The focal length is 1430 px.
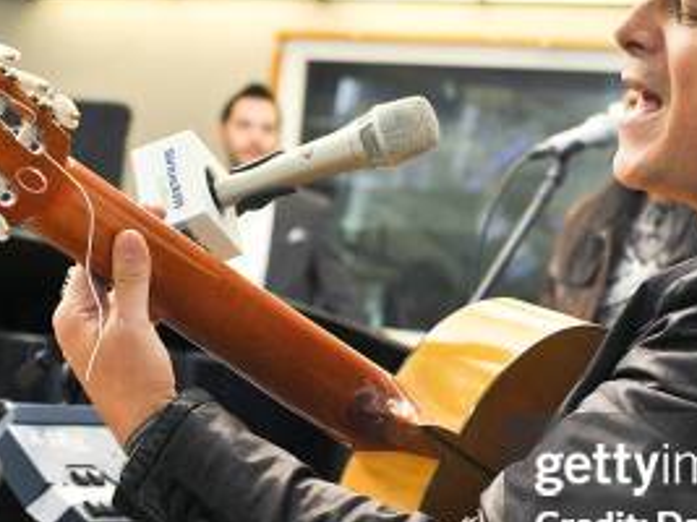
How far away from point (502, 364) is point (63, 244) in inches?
17.9

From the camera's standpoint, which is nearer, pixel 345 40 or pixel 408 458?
pixel 408 458

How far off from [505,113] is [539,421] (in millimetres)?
4231

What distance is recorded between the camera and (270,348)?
1.36m

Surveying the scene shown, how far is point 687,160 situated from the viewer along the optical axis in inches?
46.3

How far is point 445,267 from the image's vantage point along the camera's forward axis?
5.64 meters

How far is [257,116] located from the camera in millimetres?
4800

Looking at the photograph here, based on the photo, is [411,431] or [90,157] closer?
[411,431]

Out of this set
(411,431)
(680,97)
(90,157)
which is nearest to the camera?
(680,97)

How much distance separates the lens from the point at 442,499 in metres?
1.37

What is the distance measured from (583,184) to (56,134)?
13.8 feet

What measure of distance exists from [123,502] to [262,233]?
2.66 meters

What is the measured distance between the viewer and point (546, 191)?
2.26 m

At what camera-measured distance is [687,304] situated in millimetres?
1010

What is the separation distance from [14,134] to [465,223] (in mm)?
4505

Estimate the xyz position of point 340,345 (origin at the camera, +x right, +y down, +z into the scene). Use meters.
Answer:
(-0.01, 0.08, 1.39)

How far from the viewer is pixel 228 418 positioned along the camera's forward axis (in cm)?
106

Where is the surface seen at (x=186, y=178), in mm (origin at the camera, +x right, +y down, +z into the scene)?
(-152, -77, 1345)

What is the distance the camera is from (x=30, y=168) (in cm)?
118

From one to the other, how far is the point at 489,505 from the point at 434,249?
4.69m

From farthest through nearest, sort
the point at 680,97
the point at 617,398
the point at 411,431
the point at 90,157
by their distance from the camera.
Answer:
the point at 90,157 → the point at 411,431 → the point at 680,97 → the point at 617,398

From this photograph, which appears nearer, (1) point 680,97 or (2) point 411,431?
(1) point 680,97

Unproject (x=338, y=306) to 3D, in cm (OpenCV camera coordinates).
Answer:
(-3, 14, 444)
